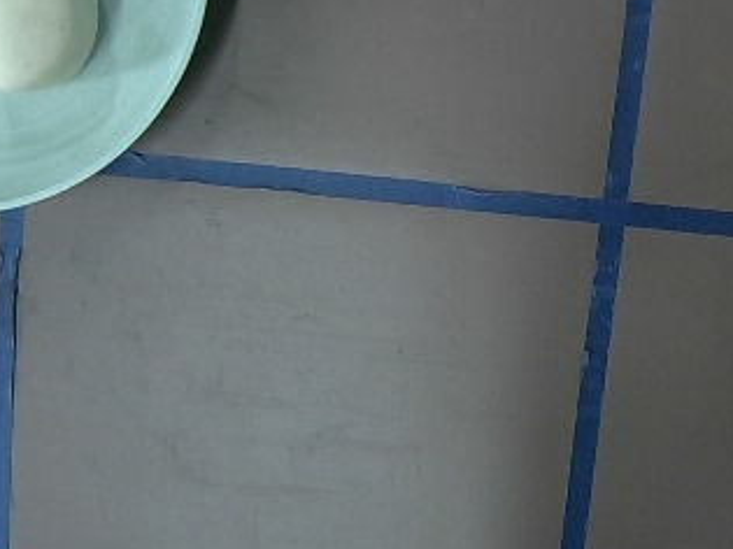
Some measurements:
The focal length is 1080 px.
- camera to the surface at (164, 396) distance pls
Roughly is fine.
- From where the picture was taken, the surface at (164, 396) is about 45 centimeters away.
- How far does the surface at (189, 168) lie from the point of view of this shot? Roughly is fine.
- Relative to the camera, the surface at (189, 168) sits at a depth of 44 centimeters.
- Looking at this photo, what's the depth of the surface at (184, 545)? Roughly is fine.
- From where the picture was taken, the surface at (184, 545) is about 46 centimeters away.
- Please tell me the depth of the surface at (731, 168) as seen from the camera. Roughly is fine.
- The surface at (731, 168) sits 41 centimeters from the camera.
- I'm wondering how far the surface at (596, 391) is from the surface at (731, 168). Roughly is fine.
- distance from the surface at (731, 168) to the surface at (596, 391) is roughly 10 centimeters
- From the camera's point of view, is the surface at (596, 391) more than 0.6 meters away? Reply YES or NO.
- NO
